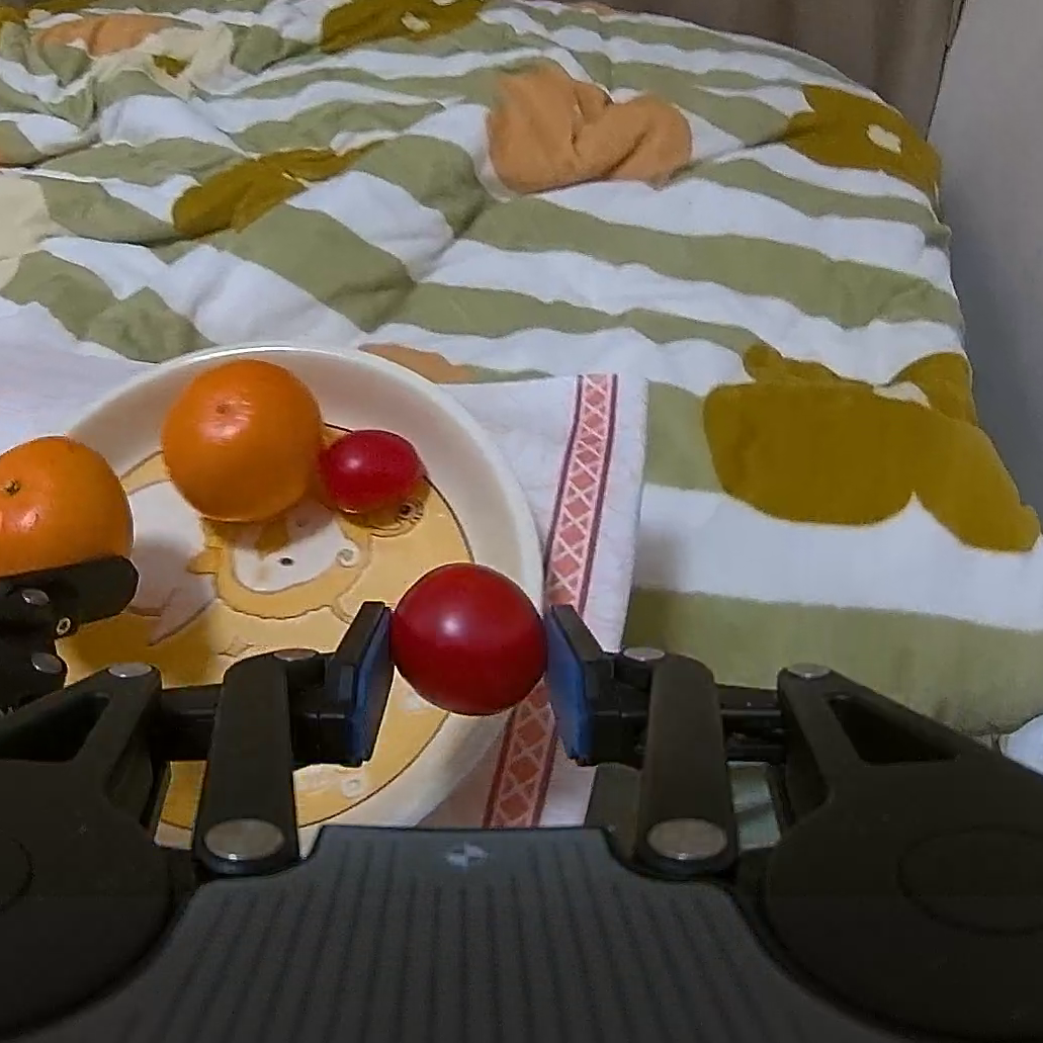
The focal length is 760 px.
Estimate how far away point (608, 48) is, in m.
0.92
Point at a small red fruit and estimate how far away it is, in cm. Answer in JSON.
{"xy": [465, 634], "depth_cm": 13.2}
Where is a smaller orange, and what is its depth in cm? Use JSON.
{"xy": [50, 502], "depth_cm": 19.5}
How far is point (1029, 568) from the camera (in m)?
0.34
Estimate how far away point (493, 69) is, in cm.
85.6
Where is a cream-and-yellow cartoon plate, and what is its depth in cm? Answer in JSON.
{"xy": [219, 594], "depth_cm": 26.0}
